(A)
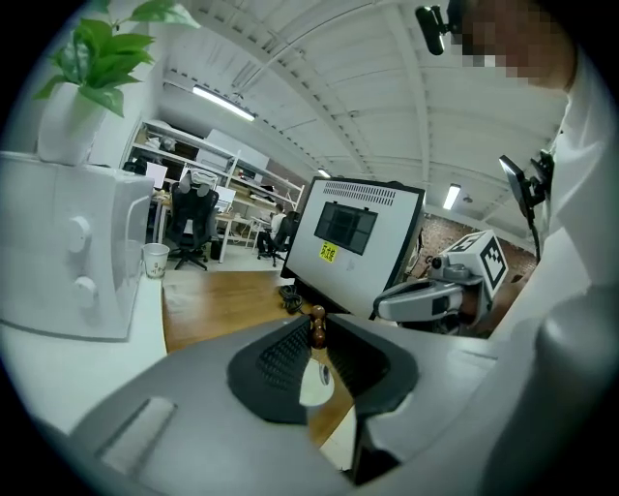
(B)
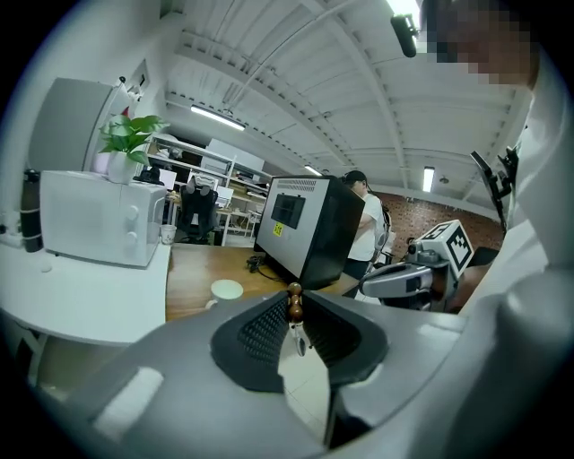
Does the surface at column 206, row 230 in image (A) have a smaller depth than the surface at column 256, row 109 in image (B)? Yes.
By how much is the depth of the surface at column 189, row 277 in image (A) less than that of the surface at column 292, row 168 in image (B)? 4.11 metres.
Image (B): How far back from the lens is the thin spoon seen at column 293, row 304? 0.10 metres.
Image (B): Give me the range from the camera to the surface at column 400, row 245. 3.15 metres.
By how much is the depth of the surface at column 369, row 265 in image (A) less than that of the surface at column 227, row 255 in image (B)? 0.29 metres.
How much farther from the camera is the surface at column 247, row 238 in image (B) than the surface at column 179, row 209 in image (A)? 2.34 metres.
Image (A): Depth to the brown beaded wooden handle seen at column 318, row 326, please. 0.10 metres.
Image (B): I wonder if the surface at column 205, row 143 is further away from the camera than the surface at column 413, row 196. Yes.
